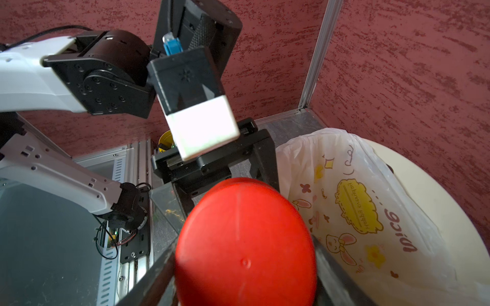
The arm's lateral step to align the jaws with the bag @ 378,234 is two hundred forty-nine millimetres right.
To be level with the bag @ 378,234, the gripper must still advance one hundred fifty-seven millimetres.
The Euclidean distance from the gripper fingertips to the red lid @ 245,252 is twenty-four millimetres.
